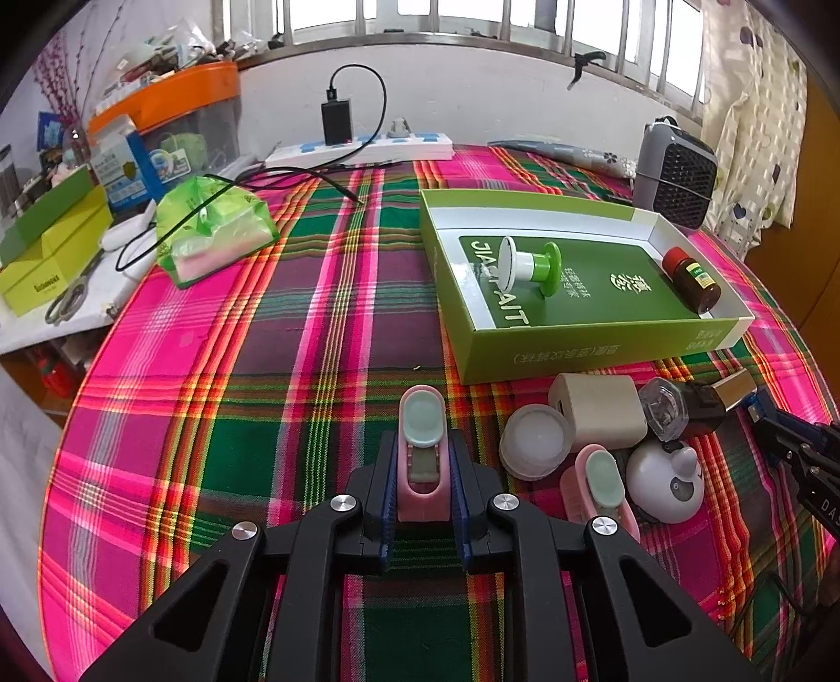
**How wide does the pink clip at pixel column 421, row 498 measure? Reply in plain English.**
A gripper closing on the pink clip at pixel column 421, row 498 needs an opening of about 17mm.

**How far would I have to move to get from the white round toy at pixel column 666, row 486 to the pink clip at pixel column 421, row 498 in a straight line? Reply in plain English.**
A string stretched from the white round toy at pixel column 666, row 486 to the pink clip at pixel column 421, row 498 would measure 99mm.

